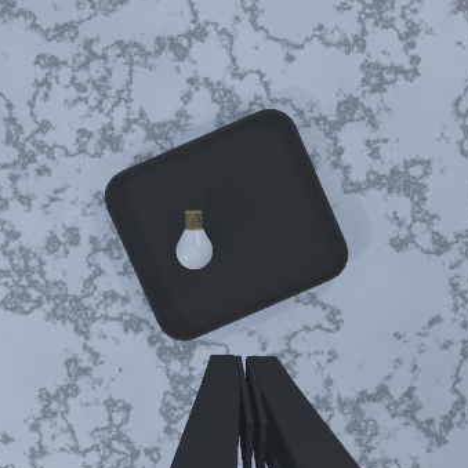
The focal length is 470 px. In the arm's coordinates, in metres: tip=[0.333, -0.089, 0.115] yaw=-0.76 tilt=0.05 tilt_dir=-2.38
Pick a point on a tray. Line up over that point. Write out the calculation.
Tray: pixel (242, 220)
Spot straight below the gripper: (222, 241)
Gap right in the image ≈ 0.013 m
Gap up in the image ≈ 0.015 m
Image right, in the arm's axes = (cos(yaw), sin(yaw)) = (cos(-0.76), sin(-0.76)) = (0.725, -0.689)
Image up, in the arm's axes = (-sin(yaw), cos(yaw)) = (0.689, 0.725)
Move = gap right × image right + gap up × image up = 0.013 × (0.725, -0.689) + 0.015 × (0.689, 0.725) = (0.020, 0.002) m
Target = tip + move = (0.333, -0.089) + (0.020, 0.002) = (0.353, -0.087) m
Length of the move = √(0.020² + 0.002²) = 0.02010 m
Lined up before the move (within 0.02 m)? 0.02010 ≥ 0.02, so no
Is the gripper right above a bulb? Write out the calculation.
Bulb: pixel (193, 243)
Spot straight below the gripper: (222, 241)
Gap right in the image ≈ -0.019 m
Gap up in the image ≈ 0.001 m
Image right, in the arm's axes = (cos(yaw), sin(yaw)) = (cos(-0.76), sin(-0.76)) = (0.725, -0.689)
Image up, in the arm's axes = (-sin(yaw), cos(yaw)) = (0.689, 0.725)
Move = gap right × image right + gap up × image up = -0.019 × (0.725, -0.689) + 0.001 × (0.689, 0.725) = (-0.013, 0.014) m
Target = tip + move = (0.333, -0.089) + (-0.013, 0.014) = (0.320, -0.075) m
Length of the move = √((-0.013)² + 0.014²) = 0.019 m
Lined up (within 0.02 m)? 0.019 < 0.02, so yes
